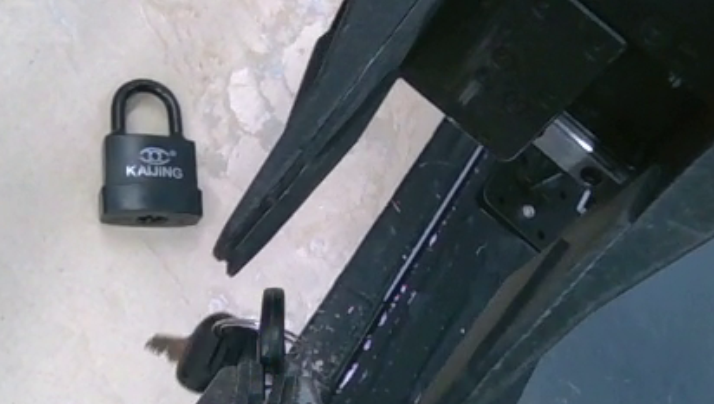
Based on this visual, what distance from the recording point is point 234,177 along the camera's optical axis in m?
0.467

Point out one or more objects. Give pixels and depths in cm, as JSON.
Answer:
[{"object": "black padlock", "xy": [148, 163], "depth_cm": 41.7}]

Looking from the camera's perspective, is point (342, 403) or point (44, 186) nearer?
point (44, 186)

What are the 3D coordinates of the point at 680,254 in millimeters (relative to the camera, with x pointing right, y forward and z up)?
(60, 142, -10)

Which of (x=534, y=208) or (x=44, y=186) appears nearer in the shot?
(x=44, y=186)

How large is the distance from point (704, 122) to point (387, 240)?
0.360 meters

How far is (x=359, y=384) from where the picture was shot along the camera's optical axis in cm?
46.2

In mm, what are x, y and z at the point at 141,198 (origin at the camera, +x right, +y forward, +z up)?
(-120, 408, 2)

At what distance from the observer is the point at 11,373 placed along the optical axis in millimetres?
378

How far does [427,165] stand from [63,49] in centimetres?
25.2

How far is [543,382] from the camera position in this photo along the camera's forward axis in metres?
0.518

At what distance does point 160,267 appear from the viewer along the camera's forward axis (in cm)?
43.0

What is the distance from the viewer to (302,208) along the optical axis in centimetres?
48.2

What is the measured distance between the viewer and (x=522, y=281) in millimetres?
161

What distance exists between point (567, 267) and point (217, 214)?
332 millimetres

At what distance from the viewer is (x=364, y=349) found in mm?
472

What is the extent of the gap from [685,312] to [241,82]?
0.387 metres

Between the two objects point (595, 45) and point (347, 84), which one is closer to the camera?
point (347, 84)
